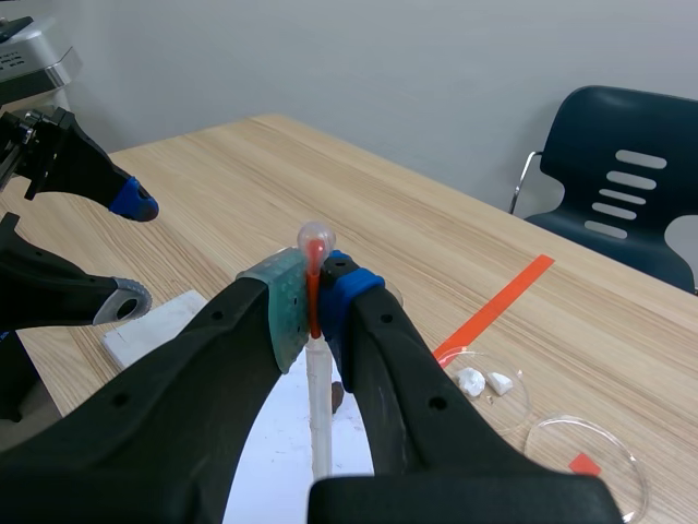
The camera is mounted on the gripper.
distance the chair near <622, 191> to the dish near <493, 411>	90.9 centimetres.
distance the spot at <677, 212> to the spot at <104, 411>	125.1 centimetres.
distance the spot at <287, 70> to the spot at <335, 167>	50.8 centimetres.
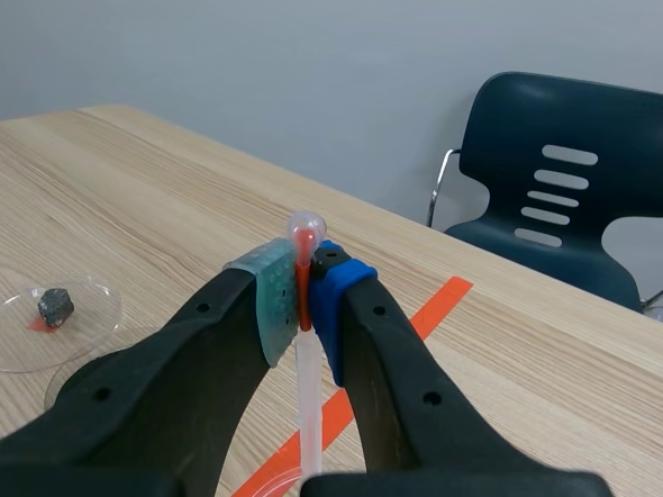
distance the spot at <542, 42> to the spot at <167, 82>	78.7 centimetres.
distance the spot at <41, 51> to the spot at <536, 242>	114.2 centimetres.
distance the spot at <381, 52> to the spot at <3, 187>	72.4 centimetres.
